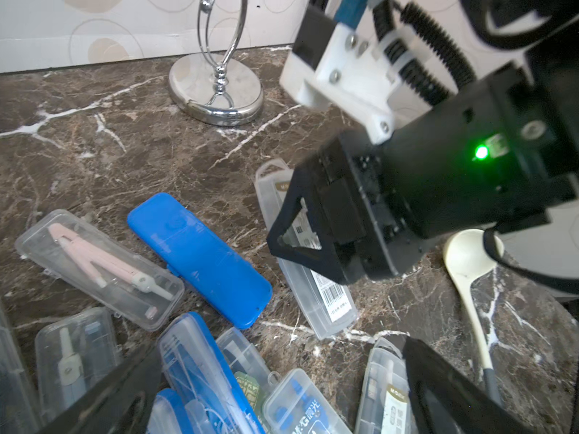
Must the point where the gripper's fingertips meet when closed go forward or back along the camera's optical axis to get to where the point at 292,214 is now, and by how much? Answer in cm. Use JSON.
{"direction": "forward", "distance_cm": 5.9}

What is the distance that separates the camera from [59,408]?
0.526ft

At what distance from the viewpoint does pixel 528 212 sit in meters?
0.09

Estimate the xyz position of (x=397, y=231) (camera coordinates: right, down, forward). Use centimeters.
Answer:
(5.0, 0.6, 11.4)

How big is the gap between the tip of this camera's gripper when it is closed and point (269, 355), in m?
0.15

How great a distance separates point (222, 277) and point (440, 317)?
269mm

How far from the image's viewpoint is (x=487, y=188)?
9.3 cm

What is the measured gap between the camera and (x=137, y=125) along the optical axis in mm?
309

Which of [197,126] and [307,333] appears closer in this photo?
[307,333]

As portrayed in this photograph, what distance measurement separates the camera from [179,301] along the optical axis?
0.22 m

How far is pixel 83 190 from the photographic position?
24.8 cm

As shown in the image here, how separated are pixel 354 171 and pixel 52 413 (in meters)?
0.24

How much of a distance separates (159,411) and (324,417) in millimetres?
118

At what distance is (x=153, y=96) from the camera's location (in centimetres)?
34.3

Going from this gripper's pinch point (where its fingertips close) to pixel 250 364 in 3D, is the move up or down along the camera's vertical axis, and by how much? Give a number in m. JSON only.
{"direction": "down", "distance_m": 0.066}

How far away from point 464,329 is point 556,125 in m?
0.31

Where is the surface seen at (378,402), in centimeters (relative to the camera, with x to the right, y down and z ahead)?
(8.0, 15.6, 22.2)

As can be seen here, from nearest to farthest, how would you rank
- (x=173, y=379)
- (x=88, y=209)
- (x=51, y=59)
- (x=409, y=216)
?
1. (x=409, y=216)
2. (x=173, y=379)
3. (x=88, y=209)
4. (x=51, y=59)

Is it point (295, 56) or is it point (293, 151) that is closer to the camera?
point (295, 56)

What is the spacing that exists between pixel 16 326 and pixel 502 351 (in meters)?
0.50

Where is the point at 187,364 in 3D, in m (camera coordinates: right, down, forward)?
(-0.075, 0.100, 0.174)

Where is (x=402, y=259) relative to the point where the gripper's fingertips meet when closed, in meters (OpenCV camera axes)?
(0.053, -0.033, 0.014)

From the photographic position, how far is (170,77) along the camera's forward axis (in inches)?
13.78

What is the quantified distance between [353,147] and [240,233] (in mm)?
195

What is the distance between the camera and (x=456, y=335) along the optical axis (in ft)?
0.99

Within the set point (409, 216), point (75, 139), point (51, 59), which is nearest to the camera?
point (409, 216)

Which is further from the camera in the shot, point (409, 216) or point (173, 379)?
point (173, 379)
